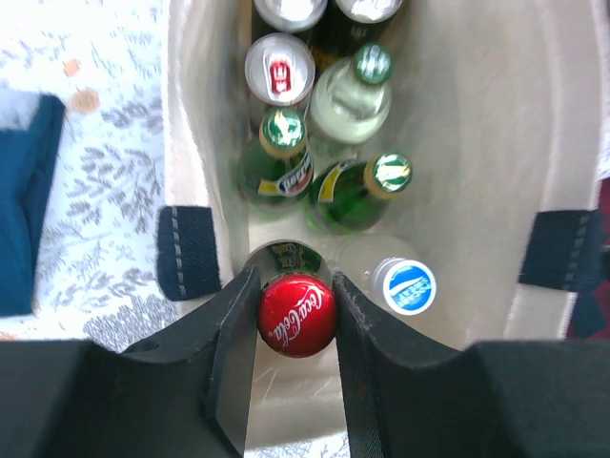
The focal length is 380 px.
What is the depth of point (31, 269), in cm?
36.3
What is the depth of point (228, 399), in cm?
8.9
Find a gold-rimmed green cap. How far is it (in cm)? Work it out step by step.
Location: (282, 134)
Opposite edges: (283, 108), (283, 158)
Span in pixels = 158 - 108 = 50 px
Physical span ≈ 2.9 cm
Distance = focal length × physical span / span in pixels = 380 × 2.9 / 50 = 22.0 cm
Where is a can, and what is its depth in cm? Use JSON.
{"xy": [289, 16], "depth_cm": 26.2}
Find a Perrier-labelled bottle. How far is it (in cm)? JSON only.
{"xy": [350, 196], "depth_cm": 27.3}
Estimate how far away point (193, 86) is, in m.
0.193
